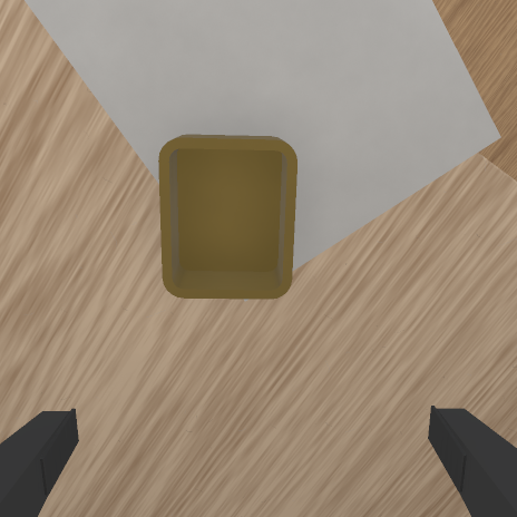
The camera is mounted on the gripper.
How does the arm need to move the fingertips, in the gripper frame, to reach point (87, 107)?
13.1 cm to the left, then 8.0 cm up, then 32.6 cm forward
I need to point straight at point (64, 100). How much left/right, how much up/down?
14.9 cm to the left, then 8.5 cm up
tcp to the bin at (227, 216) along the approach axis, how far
32.8 cm
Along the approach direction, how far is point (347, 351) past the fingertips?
33.9 cm
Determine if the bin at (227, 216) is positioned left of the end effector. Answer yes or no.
yes
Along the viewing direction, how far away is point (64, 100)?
40.2 cm
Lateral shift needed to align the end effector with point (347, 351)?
8.8 cm to the right
